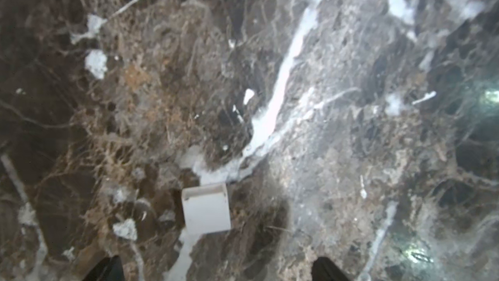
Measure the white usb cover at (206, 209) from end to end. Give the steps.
Real span ≈ 1.9 cm
Edges: (203, 186), (209, 232)
Span in the image = sqrt((209 - 203)^2 + (232 - 186)^2) = 46 px
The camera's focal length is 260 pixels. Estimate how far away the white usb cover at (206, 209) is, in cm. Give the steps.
Depth = focal length * real span / span in the image = 260 * 1.9 / 46 = 10.7 cm
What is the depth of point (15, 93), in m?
0.096
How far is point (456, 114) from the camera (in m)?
0.110
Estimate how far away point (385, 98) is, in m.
0.106
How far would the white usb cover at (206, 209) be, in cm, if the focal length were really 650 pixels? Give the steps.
Depth = focal length * real span / span in the image = 650 * 1.9 / 46 = 26.8 cm
